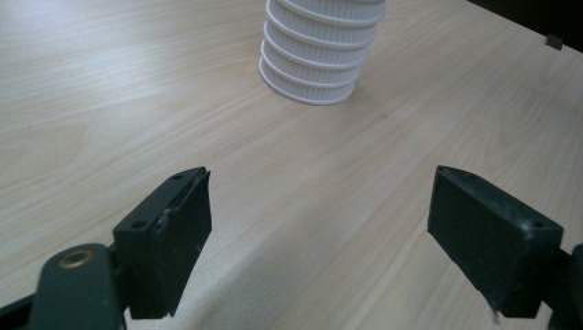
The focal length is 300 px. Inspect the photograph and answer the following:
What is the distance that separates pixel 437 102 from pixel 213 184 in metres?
0.205

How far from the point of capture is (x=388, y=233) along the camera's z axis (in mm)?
162

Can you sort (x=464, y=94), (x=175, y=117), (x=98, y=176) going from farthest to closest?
(x=464, y=94) > (x=175, y=117) > (x=98, y=176)

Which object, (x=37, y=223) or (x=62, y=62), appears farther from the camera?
(x=62, y=62)

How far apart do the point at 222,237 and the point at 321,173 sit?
6.9 centimetres

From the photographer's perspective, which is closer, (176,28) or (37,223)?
(37,223)

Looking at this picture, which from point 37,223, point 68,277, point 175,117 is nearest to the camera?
point 68,277

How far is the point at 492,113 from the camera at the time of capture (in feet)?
0.866

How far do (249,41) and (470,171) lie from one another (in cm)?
20.5

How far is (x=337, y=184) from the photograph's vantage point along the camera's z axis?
6.97 inches

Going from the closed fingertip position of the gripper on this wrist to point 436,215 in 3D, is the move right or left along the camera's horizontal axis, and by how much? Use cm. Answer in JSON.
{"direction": "right", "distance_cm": 3.5}

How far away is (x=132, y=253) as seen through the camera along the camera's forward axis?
0.063 m

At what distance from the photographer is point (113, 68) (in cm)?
20.4

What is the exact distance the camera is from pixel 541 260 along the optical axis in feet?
0.205

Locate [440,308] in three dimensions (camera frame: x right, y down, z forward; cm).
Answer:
(7.1, 6.8, 14.0)

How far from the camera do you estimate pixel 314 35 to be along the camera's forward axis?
18.2 cm

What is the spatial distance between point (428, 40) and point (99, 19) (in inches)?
12.97

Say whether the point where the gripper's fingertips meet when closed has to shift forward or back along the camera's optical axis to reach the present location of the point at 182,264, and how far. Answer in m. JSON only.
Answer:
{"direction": "back", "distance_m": 0.039}

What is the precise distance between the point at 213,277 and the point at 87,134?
110 mm

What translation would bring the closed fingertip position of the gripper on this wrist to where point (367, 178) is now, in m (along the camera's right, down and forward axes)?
(0.037, 0.000, 0.071)

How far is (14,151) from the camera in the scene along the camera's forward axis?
0.490ft

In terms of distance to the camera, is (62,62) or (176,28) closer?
(62,62)

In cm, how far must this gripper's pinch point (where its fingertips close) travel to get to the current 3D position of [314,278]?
5.2

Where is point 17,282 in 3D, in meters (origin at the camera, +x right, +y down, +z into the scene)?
(-0.106, 0.045, 0.115)

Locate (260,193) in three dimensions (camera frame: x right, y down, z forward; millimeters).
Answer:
(-17, 15, 163)

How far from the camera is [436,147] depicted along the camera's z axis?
217 millimetres

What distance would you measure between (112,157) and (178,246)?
0.370 ft
